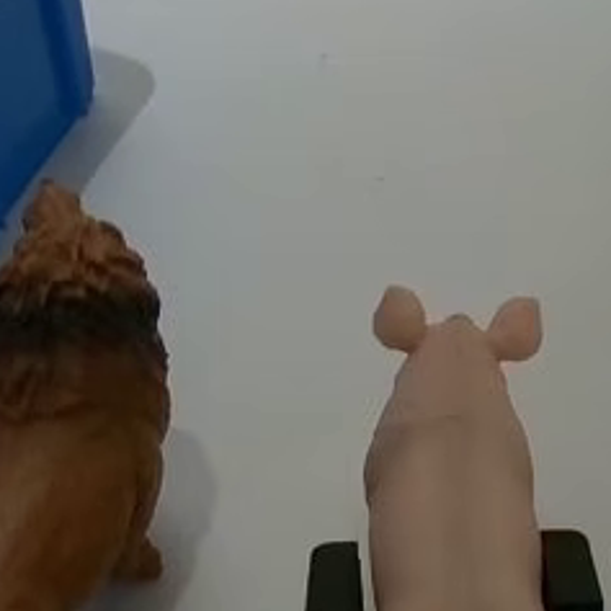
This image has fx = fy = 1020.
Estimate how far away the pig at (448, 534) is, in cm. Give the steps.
Actual span ≈ 2.6 cm
Opposite edges: (369, 534), (537, 534)
Span in pixels = 537 − 369 = 168 px
Depth = focal length × actual span / span in pixels = 1020 × 2.6 / 168 = 15.8 cm
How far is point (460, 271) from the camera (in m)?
0.26
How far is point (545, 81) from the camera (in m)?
0.31
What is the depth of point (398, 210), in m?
0.27
